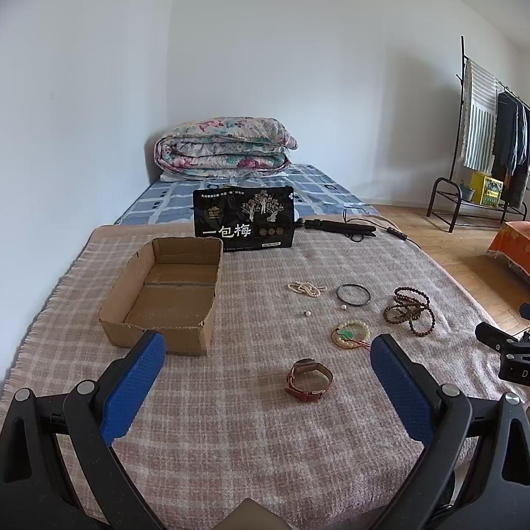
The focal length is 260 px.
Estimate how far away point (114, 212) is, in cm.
81.4
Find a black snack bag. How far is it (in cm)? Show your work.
Location: (246, 217)
Edges: (194, 220), (293, 215)
Size in the image = √((293 - 194)² + (220 - 215)²) = 99 px
Real size ≈ 23.3 cm
Distance = focal length · real size / size in the image = 260 · 23.3 / 99 = 61.2 cm
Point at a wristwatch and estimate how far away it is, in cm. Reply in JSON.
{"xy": [306, 364], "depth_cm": 32.5}
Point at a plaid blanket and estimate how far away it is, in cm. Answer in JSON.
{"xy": [218, 434], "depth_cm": 25.2}
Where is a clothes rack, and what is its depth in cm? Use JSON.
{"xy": [460, 202], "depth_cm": 151.4}
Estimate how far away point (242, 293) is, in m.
0.479
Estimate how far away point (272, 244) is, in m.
0.623
